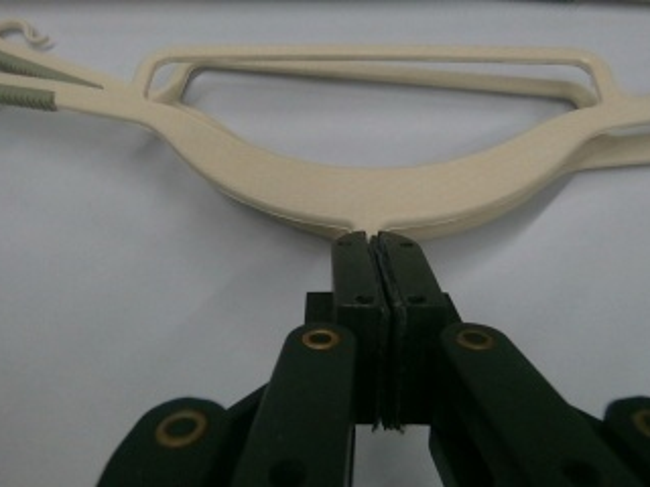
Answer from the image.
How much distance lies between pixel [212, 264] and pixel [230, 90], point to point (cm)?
7.1

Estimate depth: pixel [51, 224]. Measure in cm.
15.0

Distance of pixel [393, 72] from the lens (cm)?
16.3

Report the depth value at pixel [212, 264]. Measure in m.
0.140

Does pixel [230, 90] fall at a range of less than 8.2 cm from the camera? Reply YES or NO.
NO

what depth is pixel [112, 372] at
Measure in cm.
12.9

